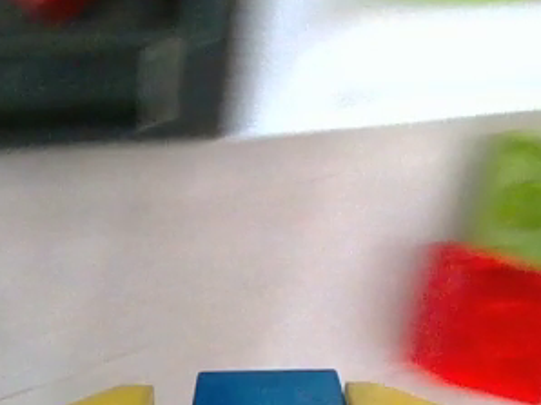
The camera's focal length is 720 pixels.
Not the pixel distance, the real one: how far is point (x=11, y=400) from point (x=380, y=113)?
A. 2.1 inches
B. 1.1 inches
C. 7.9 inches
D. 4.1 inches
D. 4.1 inches
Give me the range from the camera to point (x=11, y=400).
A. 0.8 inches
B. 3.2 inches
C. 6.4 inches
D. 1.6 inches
C. 6.4 inches
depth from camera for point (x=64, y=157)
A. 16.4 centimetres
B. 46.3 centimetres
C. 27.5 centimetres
A. 16.4 centimetres
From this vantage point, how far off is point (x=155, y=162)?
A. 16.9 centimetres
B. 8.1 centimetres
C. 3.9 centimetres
A. 16.9 centimetres
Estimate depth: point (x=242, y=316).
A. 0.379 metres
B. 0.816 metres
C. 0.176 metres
C. 0.176 metres
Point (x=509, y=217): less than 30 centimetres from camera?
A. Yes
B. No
A. Yes
